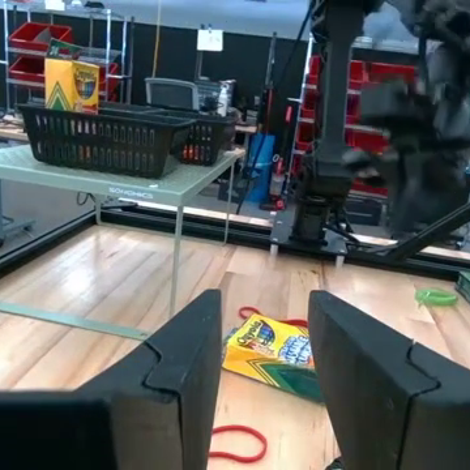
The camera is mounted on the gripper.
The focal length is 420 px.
Query: So how far away from us is the yellow-green crayon box at pixel <268, 354> in this picture?
(a) 700 millimetres (b) 375 millimetres (c) 200 millimetres (d) 107 millimetres
Result: (b)
Query: Compared with the jaws, is the black basket at pixel <123, 142> on the left or the right?
(a) left (b) right
Result: (a)
Query: Say the depth of the black basket at pixel <123, 142>.
(a) 217 millimetres (b) 389 millimetres
Result: (b)
